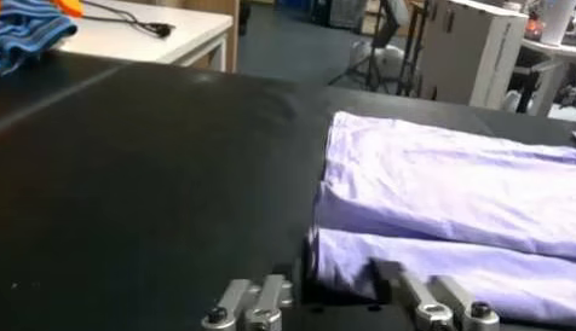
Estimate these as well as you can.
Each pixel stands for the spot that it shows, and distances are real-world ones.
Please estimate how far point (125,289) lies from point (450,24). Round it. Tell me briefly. Looks like 158 centimetres.
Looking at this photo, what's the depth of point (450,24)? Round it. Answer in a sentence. The camera is 150 centimetres from point (450,24).
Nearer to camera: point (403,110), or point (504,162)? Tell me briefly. point (504,162)
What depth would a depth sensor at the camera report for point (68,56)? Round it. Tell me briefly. 62 centimetres.
